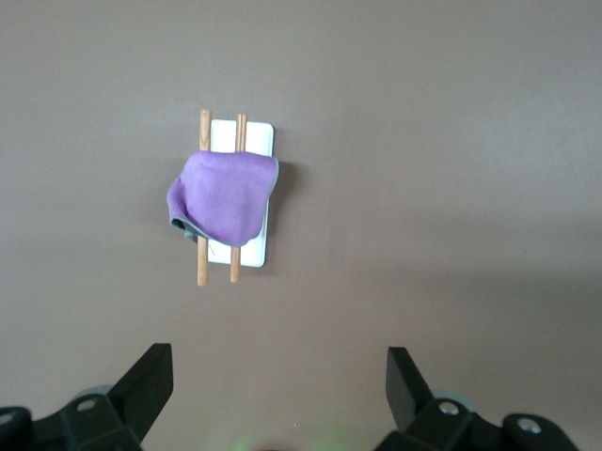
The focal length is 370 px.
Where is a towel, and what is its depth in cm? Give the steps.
Location: (220, 193)
Opposite edges: (170, 189), (266, 203)
Span in pixels = √((266 - 170)² + (203 - 189)²) = 97 px
Physical span ≈ 13.8 cm
Distance = focal length · physical span / span in pixels = 370 · 13.8 / 97 = 52.6 cm
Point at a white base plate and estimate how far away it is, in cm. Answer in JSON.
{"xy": [260, 132], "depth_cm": 59.4}
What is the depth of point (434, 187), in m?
0.585
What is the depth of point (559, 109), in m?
0.548
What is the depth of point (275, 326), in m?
0.651
